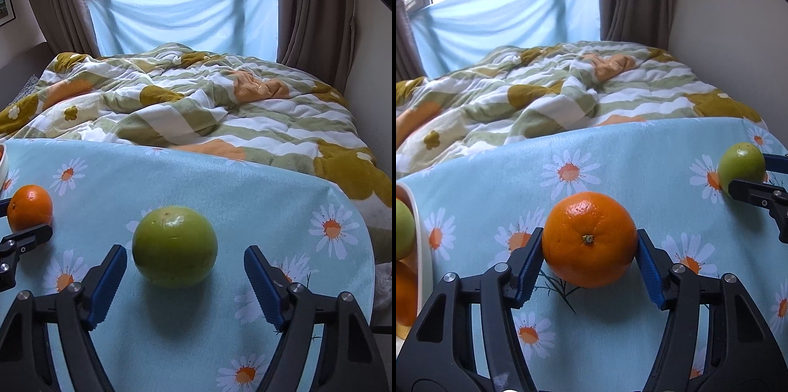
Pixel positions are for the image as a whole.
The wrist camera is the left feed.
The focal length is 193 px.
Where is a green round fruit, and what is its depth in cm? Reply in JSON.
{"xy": [174, 244], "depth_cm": 9.8}
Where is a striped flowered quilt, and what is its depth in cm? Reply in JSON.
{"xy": [183, 104], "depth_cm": 43.2}
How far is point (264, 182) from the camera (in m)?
0.17
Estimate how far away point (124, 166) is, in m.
0.20
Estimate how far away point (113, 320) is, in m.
0.12
